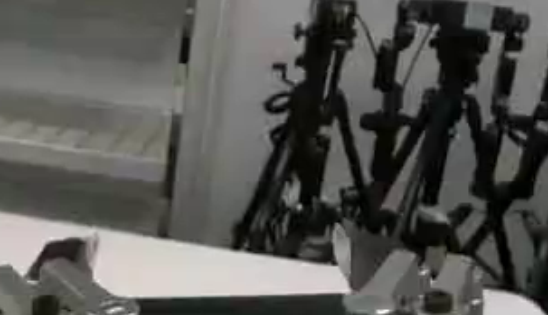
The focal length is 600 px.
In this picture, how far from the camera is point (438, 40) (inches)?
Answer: I'd estimate 48 inches.
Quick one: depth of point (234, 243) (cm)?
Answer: 153 centimeters.
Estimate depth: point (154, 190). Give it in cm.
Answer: About 144 centimeters from the camera.
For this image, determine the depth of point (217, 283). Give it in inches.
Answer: It's 22 inches away.
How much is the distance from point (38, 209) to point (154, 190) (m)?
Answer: ~0.29 meters
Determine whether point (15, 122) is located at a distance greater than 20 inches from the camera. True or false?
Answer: True.
